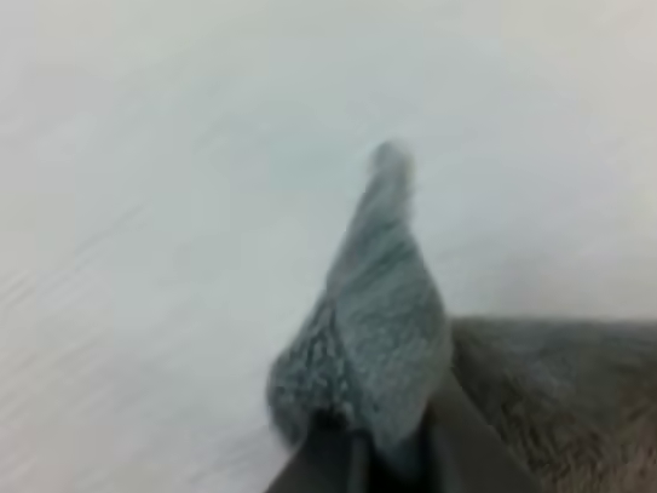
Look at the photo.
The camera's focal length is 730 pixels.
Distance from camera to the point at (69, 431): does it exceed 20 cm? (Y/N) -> Y
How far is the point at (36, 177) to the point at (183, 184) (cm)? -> about 7.0 cm
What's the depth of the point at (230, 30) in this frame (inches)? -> about 14.7 in
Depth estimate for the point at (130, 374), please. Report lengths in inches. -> about 12.4 in
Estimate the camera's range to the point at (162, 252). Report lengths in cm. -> about 33.3 cm
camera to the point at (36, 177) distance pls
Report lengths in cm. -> about 35.3 cm
